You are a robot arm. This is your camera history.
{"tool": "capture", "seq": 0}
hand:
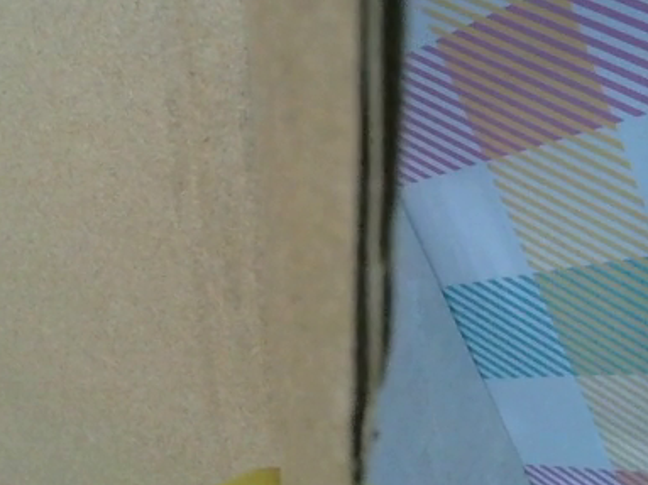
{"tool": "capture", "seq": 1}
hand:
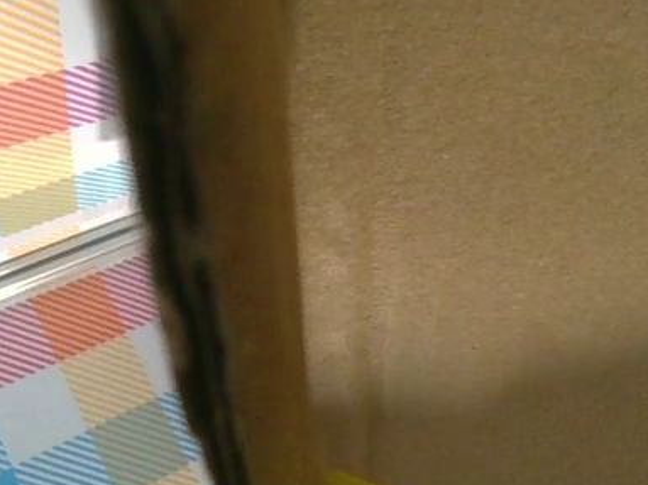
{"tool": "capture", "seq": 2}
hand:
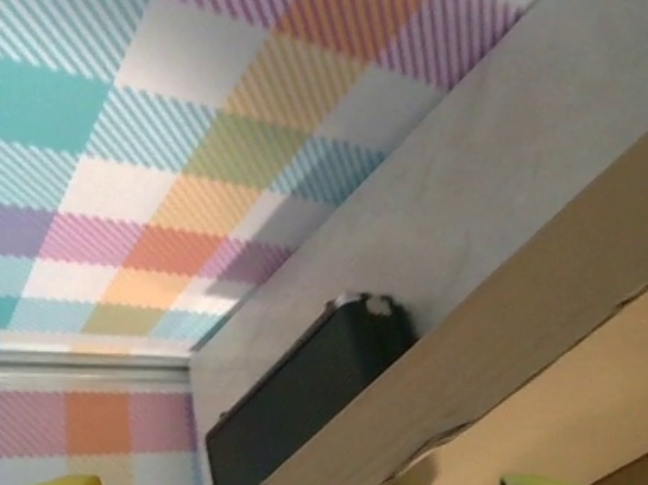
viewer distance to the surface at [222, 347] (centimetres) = 85.4
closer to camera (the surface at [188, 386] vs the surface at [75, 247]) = surface at [75, 247]
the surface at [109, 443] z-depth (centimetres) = 87.2
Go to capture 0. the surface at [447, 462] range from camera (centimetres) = 50.5
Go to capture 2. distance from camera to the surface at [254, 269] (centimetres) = 77.0
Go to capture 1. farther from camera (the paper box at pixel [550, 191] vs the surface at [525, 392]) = surface at [525, 392]
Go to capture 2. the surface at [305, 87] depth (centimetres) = 52.6
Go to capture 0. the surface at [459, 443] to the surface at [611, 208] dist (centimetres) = 21.5
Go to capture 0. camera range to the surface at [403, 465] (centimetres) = 47.3
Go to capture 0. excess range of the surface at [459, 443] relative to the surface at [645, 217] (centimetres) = 10.5
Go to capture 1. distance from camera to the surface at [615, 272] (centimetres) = 13.3
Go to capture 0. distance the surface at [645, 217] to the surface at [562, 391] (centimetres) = 16.2
